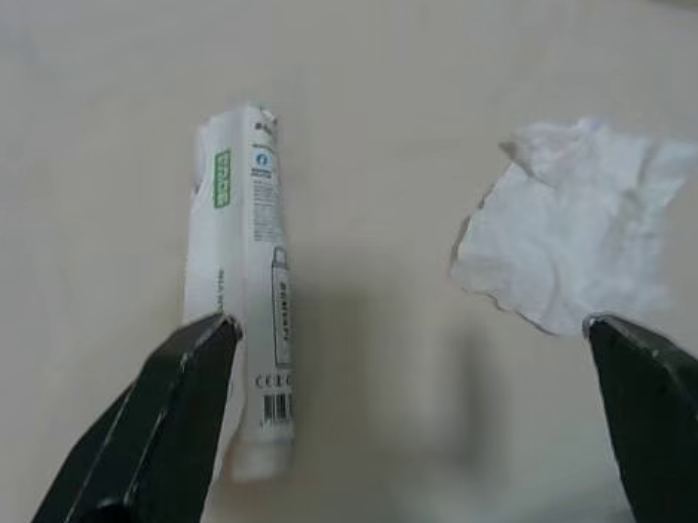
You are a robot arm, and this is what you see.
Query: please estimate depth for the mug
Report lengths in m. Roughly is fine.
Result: No mug in view.
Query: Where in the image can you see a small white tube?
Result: (244, 277)
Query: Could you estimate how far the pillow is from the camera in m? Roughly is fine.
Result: Can't see any pillow.
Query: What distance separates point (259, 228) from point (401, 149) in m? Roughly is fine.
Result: Approx. 0.08 m.
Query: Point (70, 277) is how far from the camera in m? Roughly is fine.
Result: Approx. 0.30 m.
